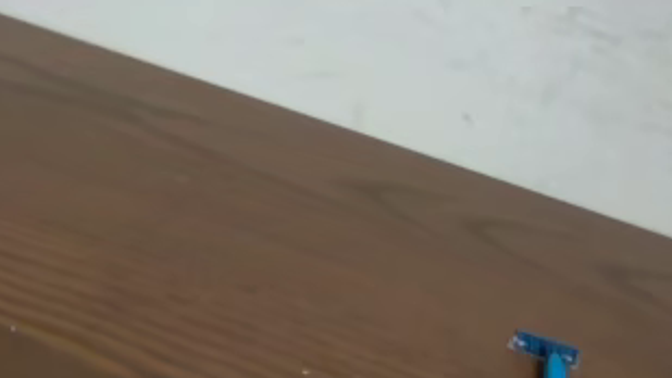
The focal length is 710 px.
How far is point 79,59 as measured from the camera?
60.5 cm

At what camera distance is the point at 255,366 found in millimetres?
342

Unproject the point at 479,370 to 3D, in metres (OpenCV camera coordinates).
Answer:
(0.080, 0.101, 0.381)

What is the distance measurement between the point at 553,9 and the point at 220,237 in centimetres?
31.0

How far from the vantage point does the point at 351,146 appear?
1.941 ft

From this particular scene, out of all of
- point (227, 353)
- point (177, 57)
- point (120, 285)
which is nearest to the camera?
point (227, 353)

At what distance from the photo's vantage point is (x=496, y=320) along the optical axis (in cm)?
42.8

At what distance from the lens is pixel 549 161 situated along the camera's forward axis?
59.7 cm

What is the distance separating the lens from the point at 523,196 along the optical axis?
599mm

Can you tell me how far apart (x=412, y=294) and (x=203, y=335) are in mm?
137

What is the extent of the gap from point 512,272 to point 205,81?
31.5 cm

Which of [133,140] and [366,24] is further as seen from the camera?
[366,24]

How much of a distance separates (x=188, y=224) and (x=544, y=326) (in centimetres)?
23.1

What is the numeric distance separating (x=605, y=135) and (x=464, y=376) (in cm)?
29.5

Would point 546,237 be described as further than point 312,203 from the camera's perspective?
Yes

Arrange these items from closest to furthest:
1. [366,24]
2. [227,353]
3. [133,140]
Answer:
1. [227,353]
2. [133,140]
3. [366,24]

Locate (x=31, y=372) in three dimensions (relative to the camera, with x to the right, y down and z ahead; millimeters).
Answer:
(-131, 79, 305)

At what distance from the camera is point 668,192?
58.7 cm

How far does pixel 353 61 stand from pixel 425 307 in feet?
0.82

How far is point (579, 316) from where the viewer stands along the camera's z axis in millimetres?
455

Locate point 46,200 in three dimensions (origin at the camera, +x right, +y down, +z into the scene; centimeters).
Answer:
(-16.6, 0.8, 41.9)

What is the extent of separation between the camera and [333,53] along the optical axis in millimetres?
595
